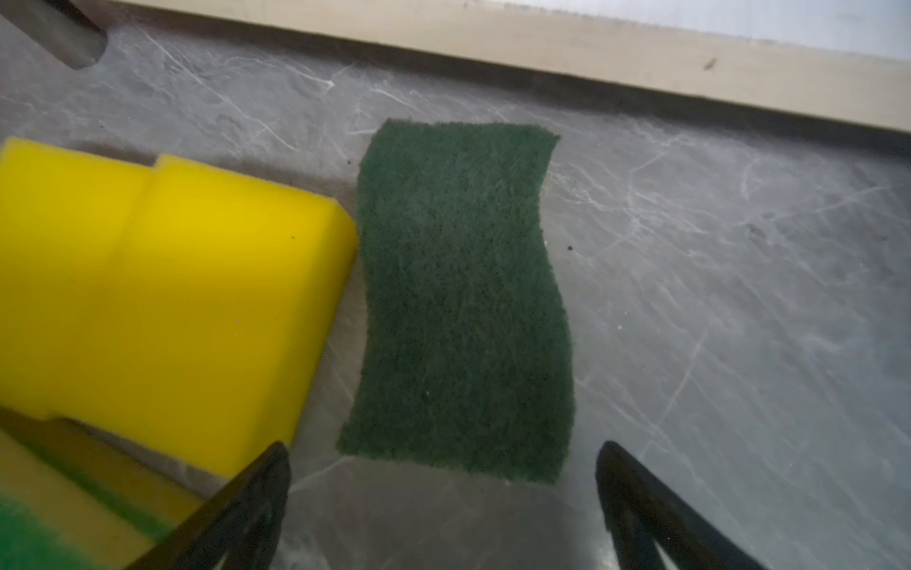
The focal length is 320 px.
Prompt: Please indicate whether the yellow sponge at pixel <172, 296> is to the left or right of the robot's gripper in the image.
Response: left

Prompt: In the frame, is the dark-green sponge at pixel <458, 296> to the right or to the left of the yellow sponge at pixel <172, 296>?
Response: right

